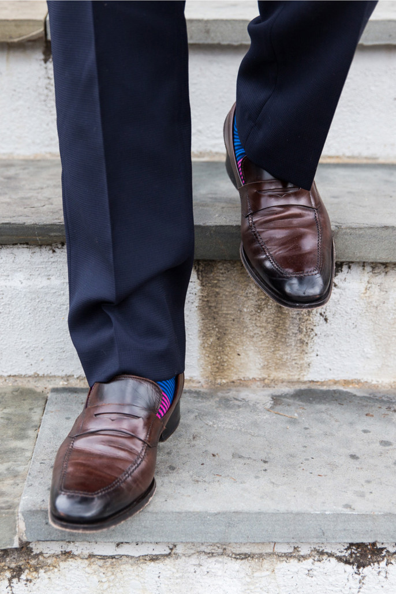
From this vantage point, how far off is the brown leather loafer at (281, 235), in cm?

88.6 centimetres

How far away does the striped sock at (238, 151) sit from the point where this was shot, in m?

0.981 metres

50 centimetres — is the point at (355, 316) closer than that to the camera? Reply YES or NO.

NO

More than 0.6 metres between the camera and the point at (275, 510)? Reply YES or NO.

YES

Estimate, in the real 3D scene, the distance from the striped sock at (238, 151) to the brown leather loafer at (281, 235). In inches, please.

6.1 inches

